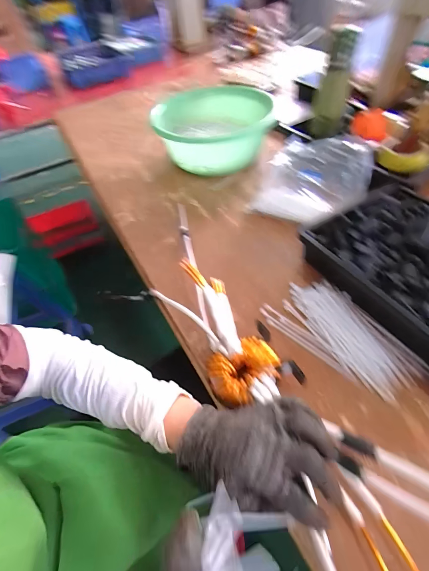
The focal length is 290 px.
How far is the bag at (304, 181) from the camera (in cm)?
62.3
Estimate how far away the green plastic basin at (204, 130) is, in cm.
78.3
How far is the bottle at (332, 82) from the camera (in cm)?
66.1
